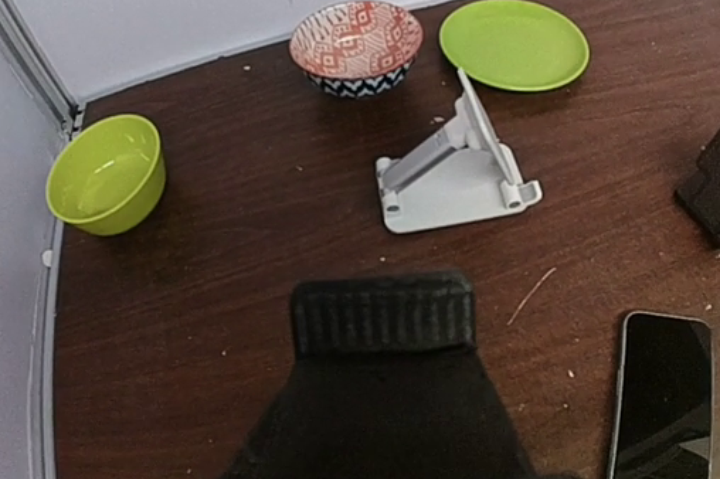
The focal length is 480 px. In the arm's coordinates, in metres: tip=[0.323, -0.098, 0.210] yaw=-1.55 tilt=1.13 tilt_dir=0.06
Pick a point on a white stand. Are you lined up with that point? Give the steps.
White stand: pixel (458, 176)
Spot straight below the gripper: (380, 415)
Error right in the image ~ 0.044 m
Error up in the image ~ 0.212 m
Image right, in the arm's axes = (cos(yaw), sin(yaw)) = (cos(-1.55), sin(-1.55)) = (0.021, -1.000)
Image up, in the arm's axes = (-sin(yaw), cos(yaw)) = (1.000, 0.021)
Move = error right * image right + error up * image up = 0.044 * (0.021, -1.000) + 0.212 * (1.000, 0.021) = (0.213, -0.040) m
New position = tip + move = (0.323, -0.098) + (0.213, -0.040) = (0.536, -0.138) m
Length of the move = sqrt(0.213**2 + (-0.040)**2) = 0.217 m
Lined up (within 0.02 m)? 0.217 >= 0.02, so no
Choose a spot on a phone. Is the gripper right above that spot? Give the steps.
Phone: pixel (664, 406)
Spot straight below the gripper: (380, 415)
Error right in the image ~ 0.163 m
Error up in the image ~ 0.022 m
Image right, in the arm's axes = (cos(yaw), sin(yaw)) = (cos(-1.55), sin(-1.55)) = (0.021, -1.000)
Image up, in the arm's axes = (-sin(yaw), cos(yaw)) = (1.000, 0.021)
Move = error right * image right + error up * image up = 0.163 * (0.021, -1.000) + 0.022 * (1.000, 0.021) = (0.025, -0.163) m
New position = tip + move = (0.323, -0.098) + (0.025, -0.163) = (0.348, -0.261) m
Length of the move = sqrt(0.025**2 + (-0.163)**2) = 0.165 m
Lined up (within 0.02 m)? 0.165 >= 0.02, so no
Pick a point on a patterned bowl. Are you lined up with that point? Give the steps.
Patterned bowl: pixel (355, 48)
Spot straight below the gripper: (380, 415)
Error right in the image ~ -0.040 m
Error up in the image ~ 0.372 m
Image right, in the arm's axes = (cos(yaw), sin(yaw)) = (cos(-1.55), sin(-1.55)) = (0.021, -1.000)
Image up, in the arm's axes = (-sin(yaw), cos(yaw)) = (1.000, 0.021)
Move = error right * image right + error up * image up = -0.040 * (0.021, -1.000) + 0.372 * (1.000, 0.021) = (0.371, 0.048) m
New position = tip + move = (0.323, -0.098) + (0.371, 0.048) = (0.694, -0.050) m
Length of the move = sqrt(0.371**2 + 0.048**2) = 0.374 m
Lined up (within 0.02 m)? 0.374 >= 0.02, so no
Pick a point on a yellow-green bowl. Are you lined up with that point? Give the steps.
Yellow-green bowl: pixel (105, 182)
Spot straight below the gripper: (380, 415)
Error right in the image ~ -0.267 m
Error up in the image ~ 0.223 m
Image right, in the arm's axes = (cos(yaw), sin(yaw)) = (cos(-1.55), sin(-1.55)) = (0.021, -1.000)
Image up, in the arm's axes = (-sin(yaw), cos(yaw)) = (1.000, 0.021)
Move = error right * image right + error up * image up = -0.267 * (0.021, -1.000) + 0.223 * (1.000, 0.021) = (0.217, 0.272) m
New position = tip + move = (0.323, -0.098) + (0.217, 0.272) = (0.540, 0.174) m
Length of the move = sqrt(0.217**2 + 0.272**2) = 0.348 m
Lined up (within 0.02 m)? 0.348 >= 0.02, so no
